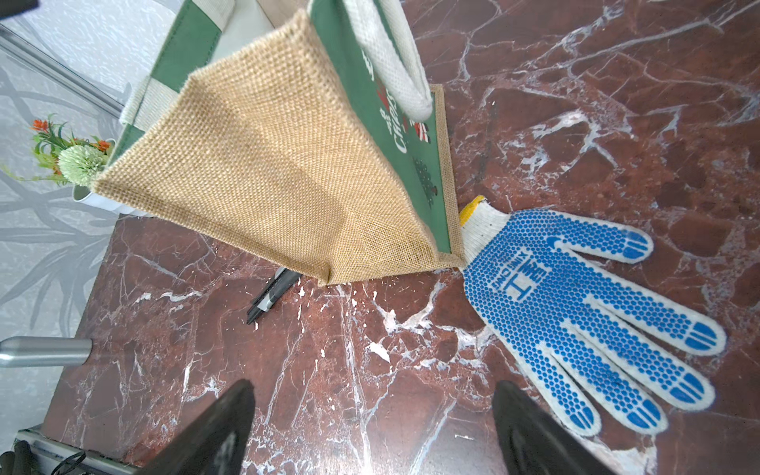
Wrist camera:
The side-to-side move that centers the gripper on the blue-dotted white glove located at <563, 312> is 17.0 cm right.
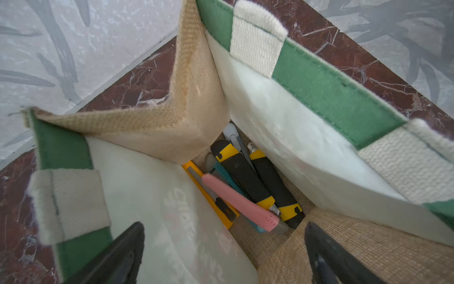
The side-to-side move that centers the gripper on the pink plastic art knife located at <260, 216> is 5.7 cm right.
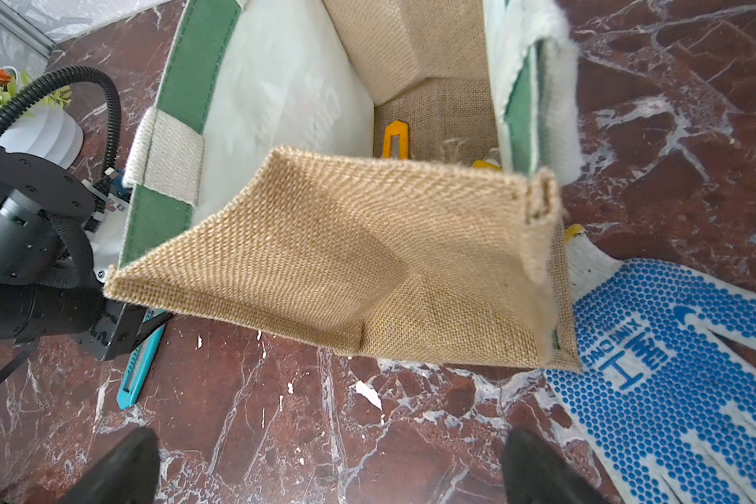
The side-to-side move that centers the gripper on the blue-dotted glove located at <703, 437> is 22.9 cm right.
